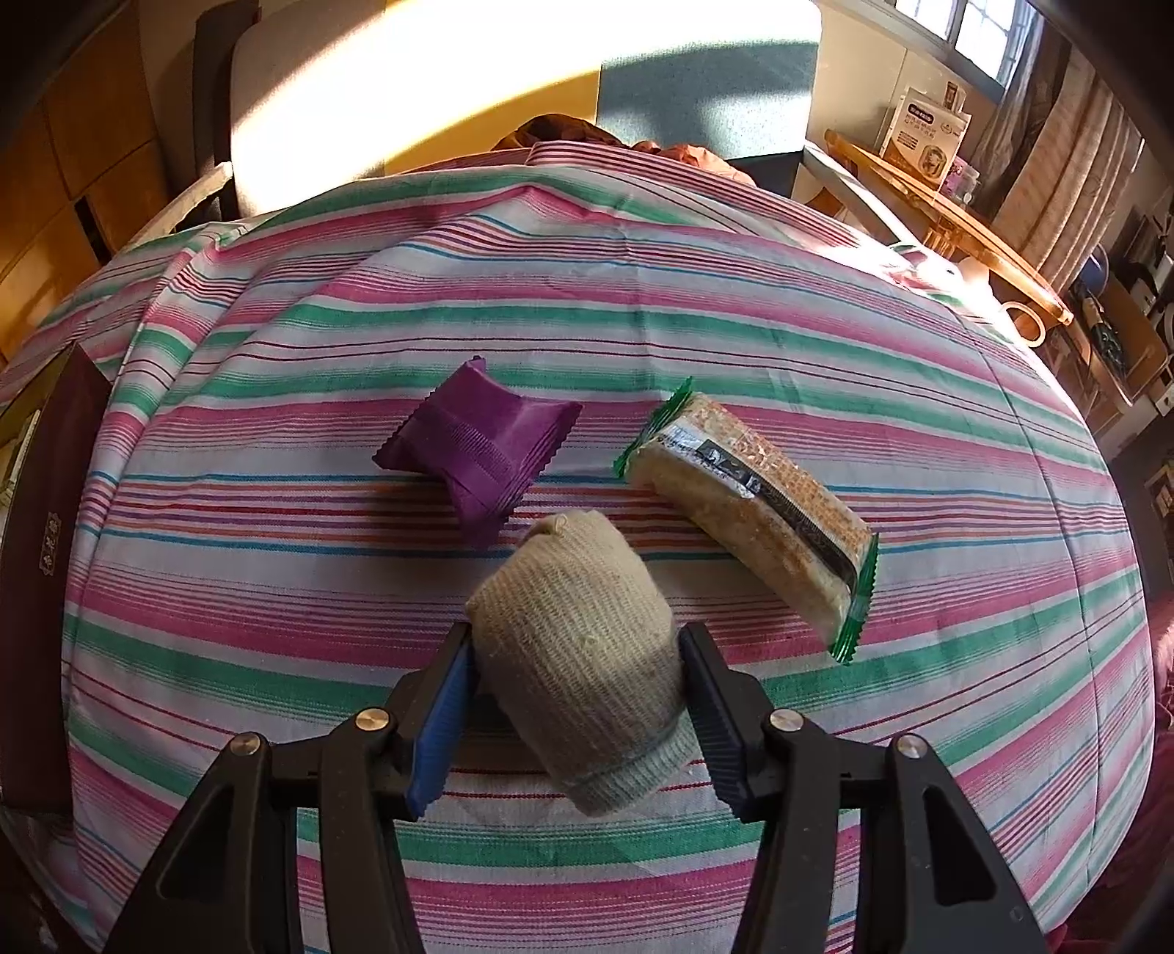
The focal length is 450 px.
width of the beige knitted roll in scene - 5.1 cm
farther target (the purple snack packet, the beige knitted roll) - The purple snack packet
